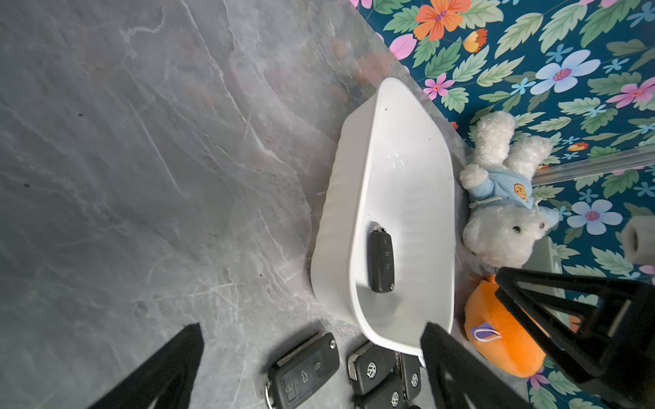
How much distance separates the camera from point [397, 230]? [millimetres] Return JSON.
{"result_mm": 304}
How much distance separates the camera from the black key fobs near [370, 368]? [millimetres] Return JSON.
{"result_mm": 224}
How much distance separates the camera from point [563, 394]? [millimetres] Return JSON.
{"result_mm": 566}
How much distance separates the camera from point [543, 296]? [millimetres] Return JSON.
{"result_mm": 195}
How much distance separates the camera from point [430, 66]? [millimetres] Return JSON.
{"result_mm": 448}
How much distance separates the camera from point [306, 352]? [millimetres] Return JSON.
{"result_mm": 185}
